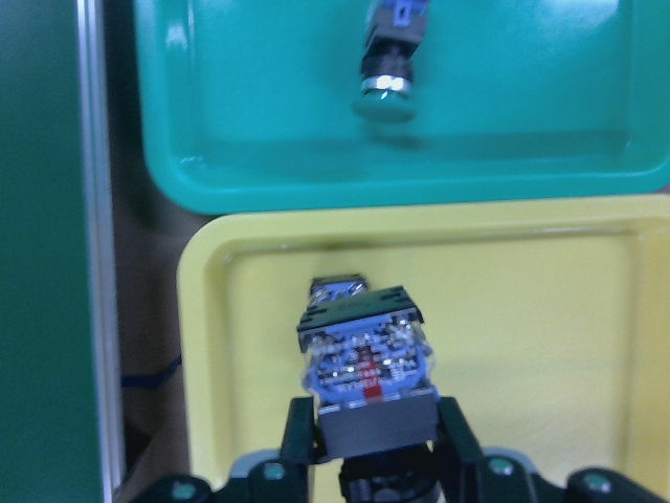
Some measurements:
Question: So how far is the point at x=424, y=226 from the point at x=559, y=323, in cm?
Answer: 13.0

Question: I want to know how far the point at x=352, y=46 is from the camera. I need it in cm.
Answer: 29.7

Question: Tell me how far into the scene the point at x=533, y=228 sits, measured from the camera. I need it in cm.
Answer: 31.0

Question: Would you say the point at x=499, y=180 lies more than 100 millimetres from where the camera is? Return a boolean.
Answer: True

